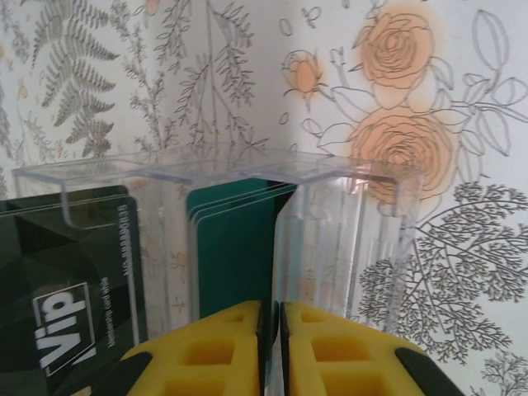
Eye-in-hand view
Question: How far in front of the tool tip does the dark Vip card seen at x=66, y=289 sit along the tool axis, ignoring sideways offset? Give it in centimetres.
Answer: I'd say 0.9 centimetres.

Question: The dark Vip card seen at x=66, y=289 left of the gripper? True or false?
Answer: True.

